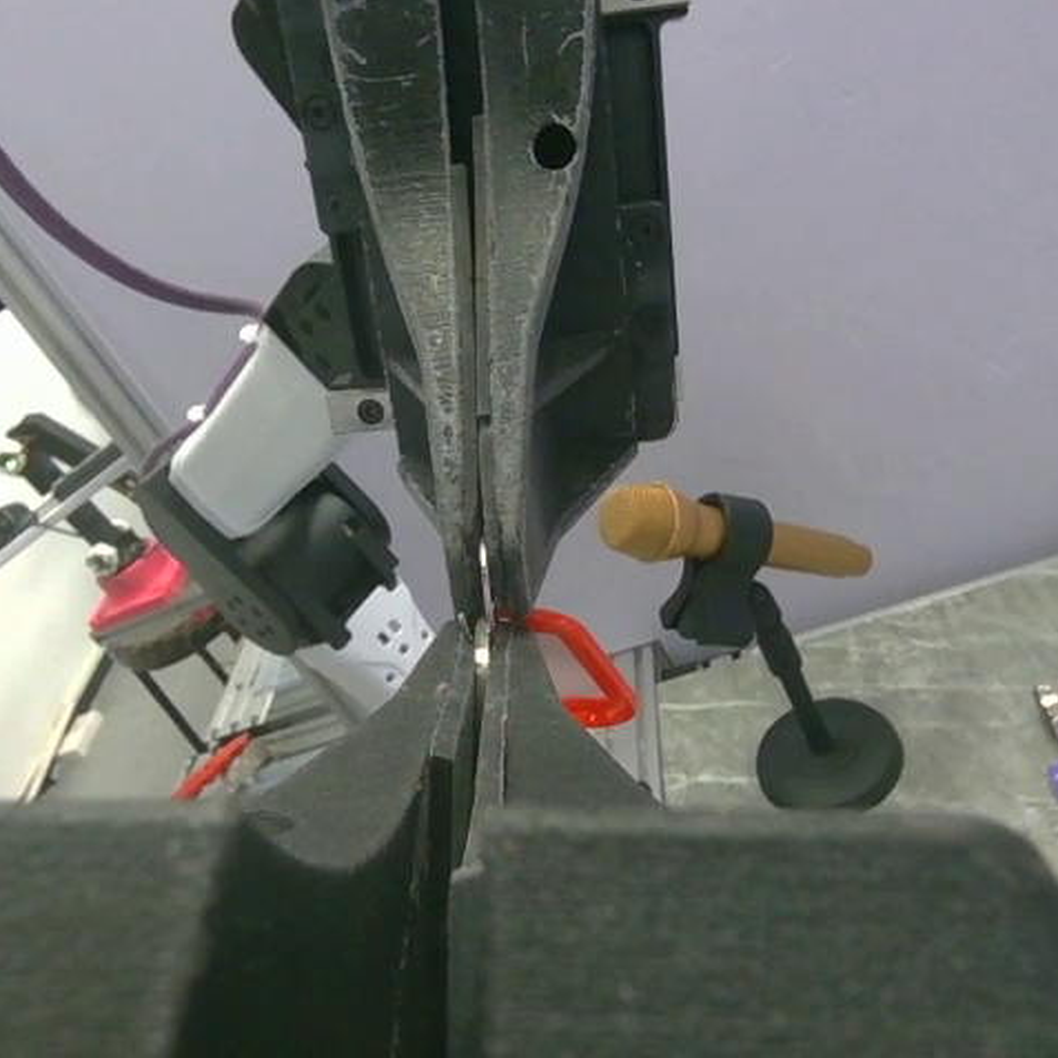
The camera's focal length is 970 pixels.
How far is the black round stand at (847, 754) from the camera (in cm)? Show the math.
Physical size ~ 10.7 cm
Edges: (757, 754), (901, 754)
Size in the image = 901 - 757 = 144 px
Distance from the camera = focal length * physical size / size in the image = 970 * 10.7 / 144 = 72.1 cm
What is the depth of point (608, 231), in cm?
19.3
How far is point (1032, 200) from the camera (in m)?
0.68
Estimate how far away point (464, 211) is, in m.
0.17
